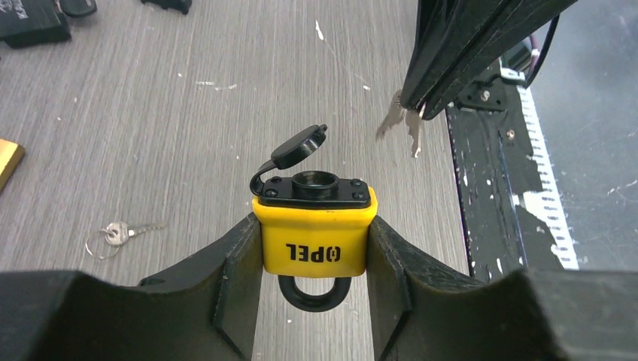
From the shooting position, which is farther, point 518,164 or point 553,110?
point 553,110

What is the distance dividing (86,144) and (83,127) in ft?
0.055

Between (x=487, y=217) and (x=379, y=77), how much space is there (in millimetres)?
194

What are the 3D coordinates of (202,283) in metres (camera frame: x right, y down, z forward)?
(-0.025, 0.022, 0.070)

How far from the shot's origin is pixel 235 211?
0.928ft

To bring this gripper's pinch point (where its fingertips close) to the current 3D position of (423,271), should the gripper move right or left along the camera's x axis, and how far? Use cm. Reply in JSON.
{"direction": "right", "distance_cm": 3.0}

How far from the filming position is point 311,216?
4.83 inches

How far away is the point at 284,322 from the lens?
26.1 centimetres

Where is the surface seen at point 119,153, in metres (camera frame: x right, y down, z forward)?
(-0.172, -0.024, 0.278)

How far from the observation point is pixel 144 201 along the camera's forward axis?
0.881 feet

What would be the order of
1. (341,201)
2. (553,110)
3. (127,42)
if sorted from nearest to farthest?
1. (341,201)
2. (127,42)
3. (553,110)

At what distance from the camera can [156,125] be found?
0.965 ft

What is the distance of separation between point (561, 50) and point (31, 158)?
0.644m

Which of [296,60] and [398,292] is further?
[296,60]

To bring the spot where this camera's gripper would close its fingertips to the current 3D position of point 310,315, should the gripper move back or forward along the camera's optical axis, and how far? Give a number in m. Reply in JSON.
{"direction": "forward", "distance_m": 0.117}

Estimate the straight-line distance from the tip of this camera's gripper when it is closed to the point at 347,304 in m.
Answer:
0.156

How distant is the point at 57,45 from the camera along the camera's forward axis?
0.984 ft

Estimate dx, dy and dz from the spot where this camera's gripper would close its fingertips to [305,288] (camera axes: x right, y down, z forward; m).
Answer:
(-0.008, 0.072, 0.124)

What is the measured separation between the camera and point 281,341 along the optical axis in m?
0.255

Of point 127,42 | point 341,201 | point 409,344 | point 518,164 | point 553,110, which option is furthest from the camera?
point 553,110

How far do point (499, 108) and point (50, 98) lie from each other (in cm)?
46.4

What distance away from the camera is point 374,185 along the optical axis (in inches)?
12.71

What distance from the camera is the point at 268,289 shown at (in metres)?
0.267

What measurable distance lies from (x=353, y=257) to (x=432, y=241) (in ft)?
0.685

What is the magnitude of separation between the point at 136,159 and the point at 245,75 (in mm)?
134

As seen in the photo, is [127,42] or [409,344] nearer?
[409,344]

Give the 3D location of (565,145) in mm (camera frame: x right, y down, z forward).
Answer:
(306, -45, 400)
